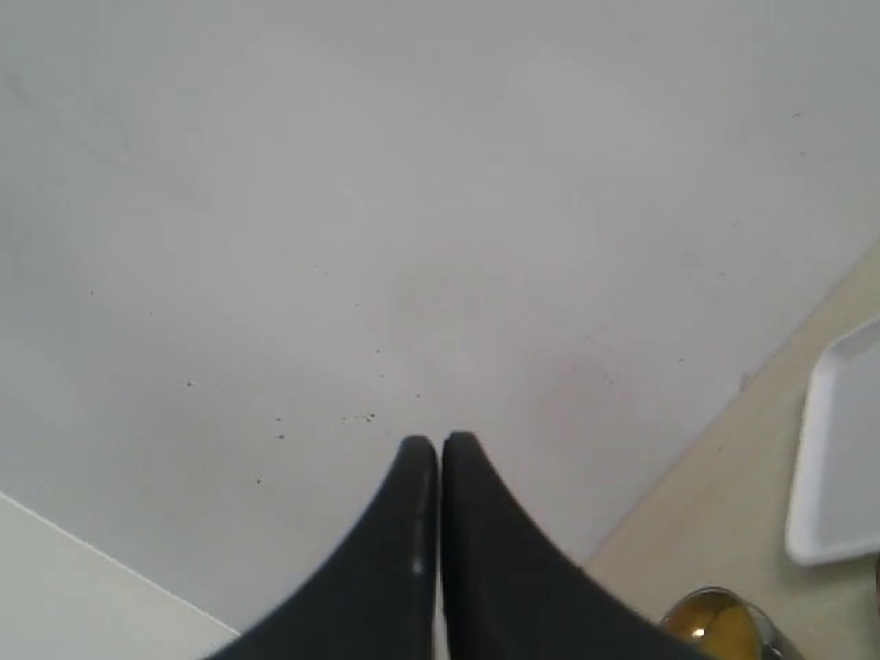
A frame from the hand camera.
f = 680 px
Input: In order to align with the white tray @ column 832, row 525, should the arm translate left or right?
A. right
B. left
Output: A. right
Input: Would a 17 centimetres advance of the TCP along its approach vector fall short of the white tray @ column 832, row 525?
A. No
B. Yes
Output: B. Yes
